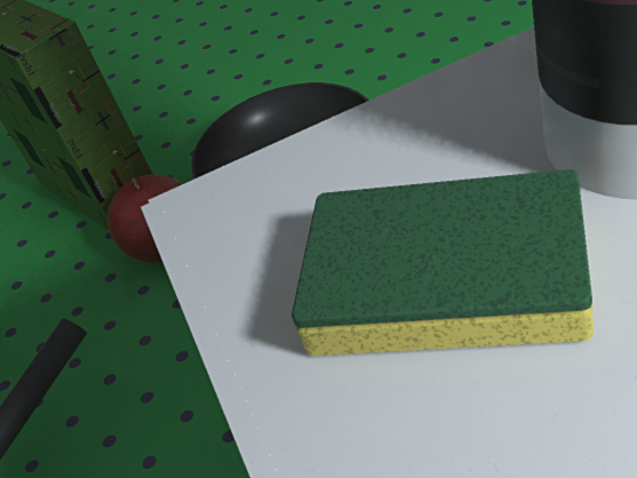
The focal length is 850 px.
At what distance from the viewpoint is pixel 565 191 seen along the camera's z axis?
33.3 cm

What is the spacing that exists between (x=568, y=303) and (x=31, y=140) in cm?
66.4

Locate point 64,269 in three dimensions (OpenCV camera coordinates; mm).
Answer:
(-240, 29, 825)

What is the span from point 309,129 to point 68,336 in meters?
0.303

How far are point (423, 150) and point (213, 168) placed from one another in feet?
1.475

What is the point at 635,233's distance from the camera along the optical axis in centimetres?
34.0

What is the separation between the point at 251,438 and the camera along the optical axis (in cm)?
31.8

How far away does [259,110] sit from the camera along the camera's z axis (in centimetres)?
87.4

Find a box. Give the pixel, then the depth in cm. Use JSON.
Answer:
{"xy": [47, 96], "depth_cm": 73.0}

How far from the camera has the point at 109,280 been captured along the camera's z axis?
796 millimetres

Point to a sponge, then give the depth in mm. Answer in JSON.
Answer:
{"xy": [446, 267], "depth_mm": 321}

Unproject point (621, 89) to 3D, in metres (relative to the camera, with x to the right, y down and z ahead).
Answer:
(0.116, -0.057, 0.318)

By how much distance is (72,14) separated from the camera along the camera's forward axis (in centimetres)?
123.2

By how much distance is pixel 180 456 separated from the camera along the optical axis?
63.4 centimetres

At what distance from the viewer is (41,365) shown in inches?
25.27

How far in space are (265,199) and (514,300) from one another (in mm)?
156
